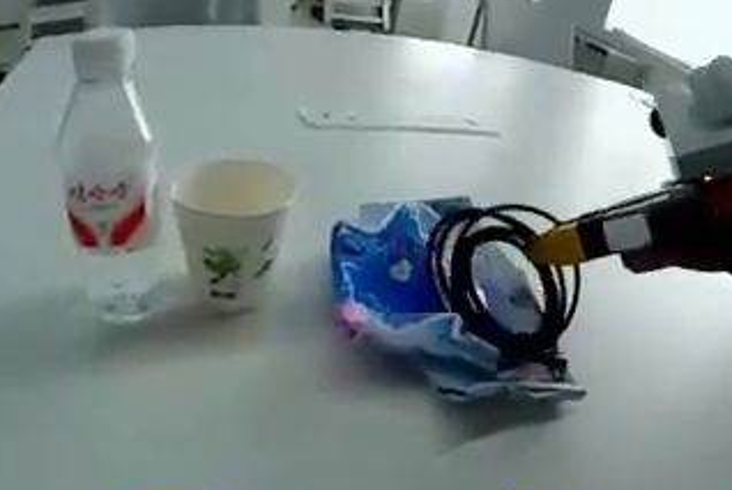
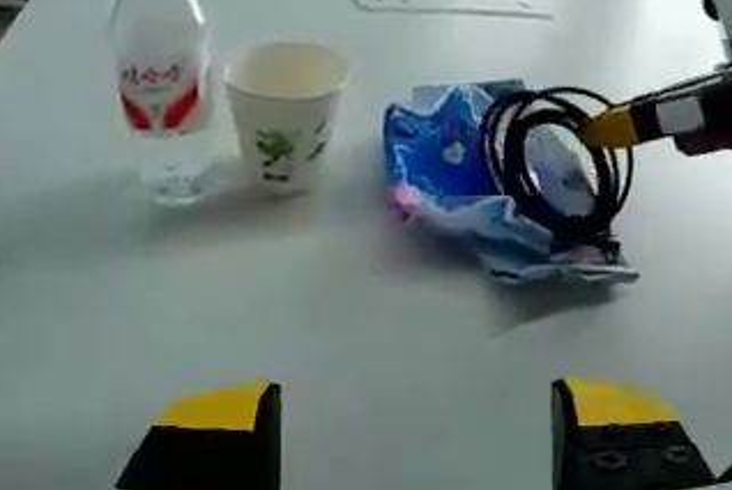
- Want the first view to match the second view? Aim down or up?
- down
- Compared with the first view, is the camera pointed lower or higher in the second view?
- lower
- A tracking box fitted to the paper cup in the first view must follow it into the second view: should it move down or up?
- up
